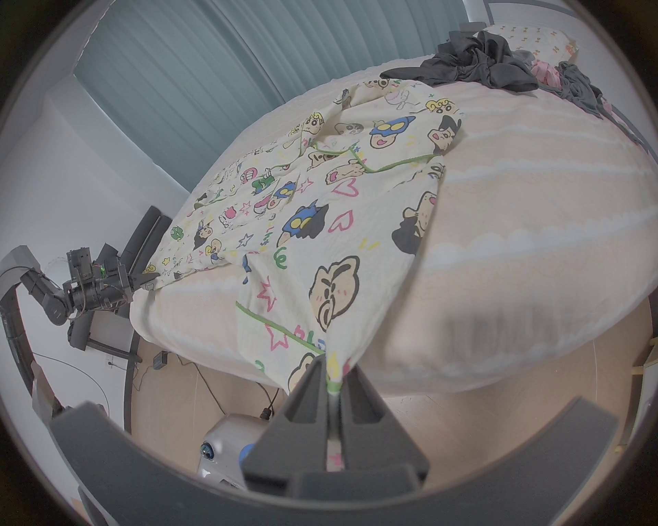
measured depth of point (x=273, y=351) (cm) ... 10.8
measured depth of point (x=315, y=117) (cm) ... 22.1
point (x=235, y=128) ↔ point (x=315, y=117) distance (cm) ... 170.7
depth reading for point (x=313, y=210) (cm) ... 14.9
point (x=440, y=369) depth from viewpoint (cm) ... 8.7
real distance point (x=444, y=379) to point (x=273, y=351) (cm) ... 11.4
